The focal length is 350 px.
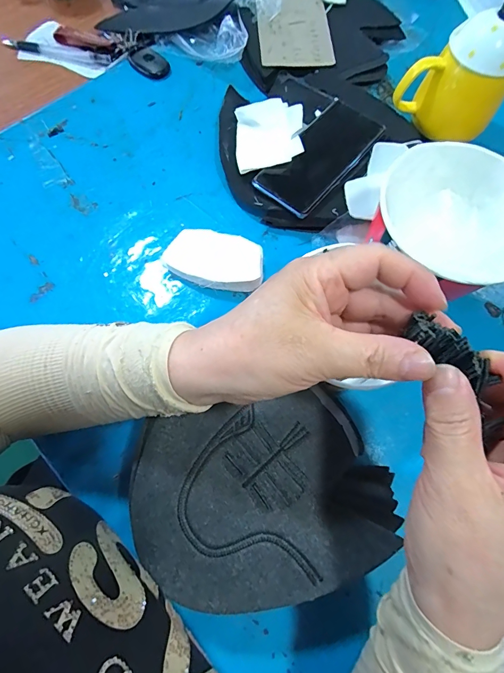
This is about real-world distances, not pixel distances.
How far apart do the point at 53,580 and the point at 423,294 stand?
0.788 ft

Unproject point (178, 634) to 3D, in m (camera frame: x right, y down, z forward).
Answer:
(-0.043, 0.174, 0.207)

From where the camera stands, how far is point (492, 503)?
0.151 metres

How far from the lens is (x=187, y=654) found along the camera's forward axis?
20.0 centimetres

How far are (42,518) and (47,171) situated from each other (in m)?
0.375

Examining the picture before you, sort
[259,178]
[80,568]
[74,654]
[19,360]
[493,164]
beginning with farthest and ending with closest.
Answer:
[259,178] > [493,164] > [19,360] > [80,568] > [74,654]

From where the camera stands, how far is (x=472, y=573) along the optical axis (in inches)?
5.82

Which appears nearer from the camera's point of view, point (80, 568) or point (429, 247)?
point (80, 568)

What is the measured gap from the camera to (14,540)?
0.186m

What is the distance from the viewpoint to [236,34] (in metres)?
0.443

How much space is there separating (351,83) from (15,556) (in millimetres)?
560

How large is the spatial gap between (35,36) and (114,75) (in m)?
0.142

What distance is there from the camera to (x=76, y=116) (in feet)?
1.428

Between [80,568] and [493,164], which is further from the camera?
[493,164]

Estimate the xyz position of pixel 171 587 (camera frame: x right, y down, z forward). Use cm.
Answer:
(-5.3, 16.6, 23.6)

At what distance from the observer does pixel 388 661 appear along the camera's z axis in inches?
7.23

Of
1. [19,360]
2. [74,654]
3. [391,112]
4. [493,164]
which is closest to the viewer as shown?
[74,654]

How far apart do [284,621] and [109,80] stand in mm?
615

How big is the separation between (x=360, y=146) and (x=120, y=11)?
0.389 metres

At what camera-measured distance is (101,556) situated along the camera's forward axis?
0.687 ft

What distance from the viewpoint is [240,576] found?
23.7cm

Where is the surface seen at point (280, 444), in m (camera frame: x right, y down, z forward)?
(0.021, 0.081, 0.266)

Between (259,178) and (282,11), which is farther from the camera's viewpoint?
(282,11)
